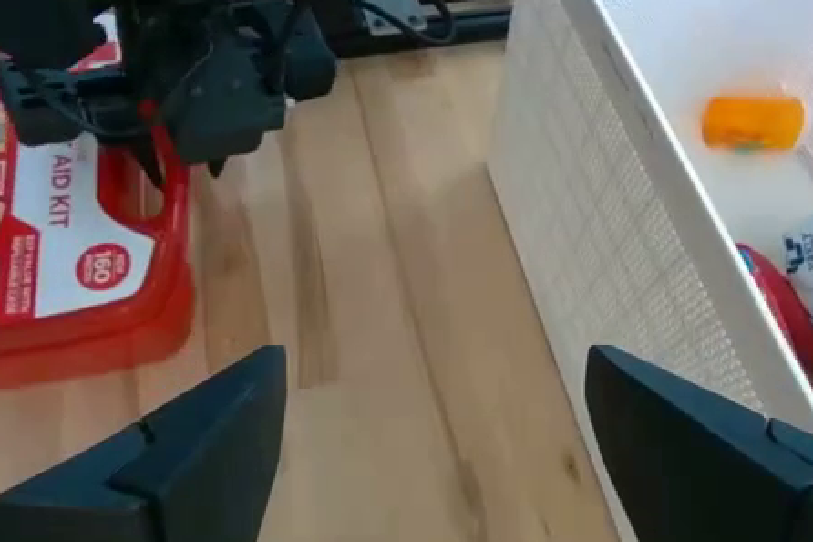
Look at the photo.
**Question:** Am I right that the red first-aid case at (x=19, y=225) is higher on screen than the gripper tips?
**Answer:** Yes.

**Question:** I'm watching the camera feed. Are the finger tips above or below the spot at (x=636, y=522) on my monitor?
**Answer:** Above.

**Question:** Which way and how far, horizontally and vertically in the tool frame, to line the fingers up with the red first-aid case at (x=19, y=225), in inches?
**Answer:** Left 8.7 in and down 1.2 in.

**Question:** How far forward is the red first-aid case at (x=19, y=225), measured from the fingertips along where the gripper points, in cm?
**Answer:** 21.8 cm.

